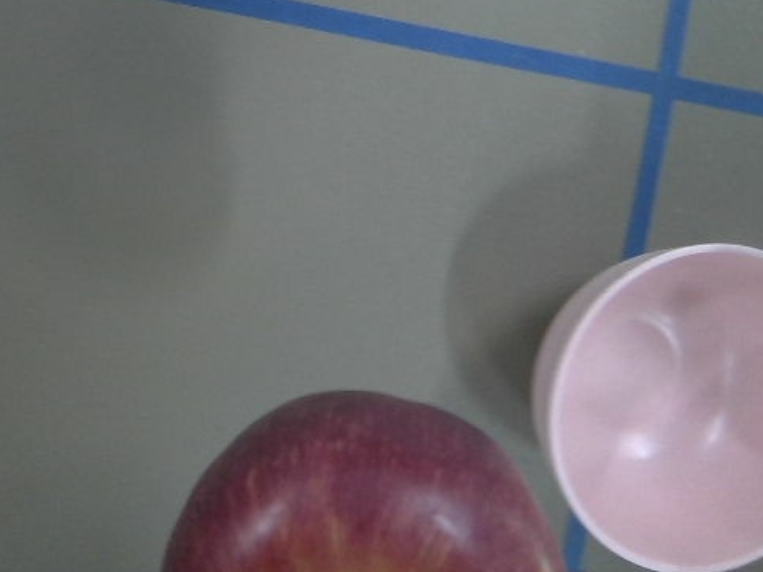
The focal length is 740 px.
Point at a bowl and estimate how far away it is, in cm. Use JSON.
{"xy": [687, 410], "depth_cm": 31.0}
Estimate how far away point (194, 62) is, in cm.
29.9
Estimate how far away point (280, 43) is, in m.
0.302
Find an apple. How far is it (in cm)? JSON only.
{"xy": [364, 491], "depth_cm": 12.8}
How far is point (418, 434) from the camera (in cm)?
13.8
